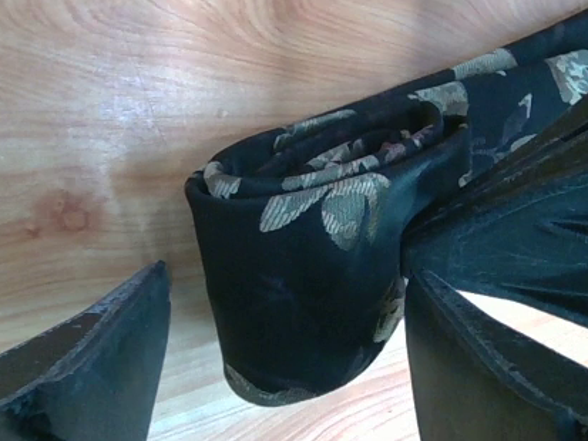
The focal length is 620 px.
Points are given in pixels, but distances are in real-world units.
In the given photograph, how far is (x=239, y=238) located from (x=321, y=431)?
96mm

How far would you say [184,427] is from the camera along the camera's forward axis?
0.545 feet

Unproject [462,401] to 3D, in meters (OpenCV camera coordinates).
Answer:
(0.026, 0.029, 0.097)

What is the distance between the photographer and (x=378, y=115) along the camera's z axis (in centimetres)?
16.9

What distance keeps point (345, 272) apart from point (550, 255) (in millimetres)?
48

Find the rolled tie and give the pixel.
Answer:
(311,266)

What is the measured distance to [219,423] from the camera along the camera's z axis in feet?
0.565

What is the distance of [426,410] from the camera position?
4.74 inches

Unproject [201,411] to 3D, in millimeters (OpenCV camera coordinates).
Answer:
(-25, 52, 168)

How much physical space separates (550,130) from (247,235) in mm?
73

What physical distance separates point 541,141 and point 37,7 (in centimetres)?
11.3

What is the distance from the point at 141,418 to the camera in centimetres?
11.8

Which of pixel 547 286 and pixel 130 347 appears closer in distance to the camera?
pixel 130 347

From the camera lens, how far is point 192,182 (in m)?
0.135

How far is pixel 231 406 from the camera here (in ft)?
0.569

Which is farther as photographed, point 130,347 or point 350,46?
point 350,46

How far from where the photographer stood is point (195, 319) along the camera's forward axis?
162mm

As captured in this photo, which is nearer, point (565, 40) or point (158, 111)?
point (158, 111)
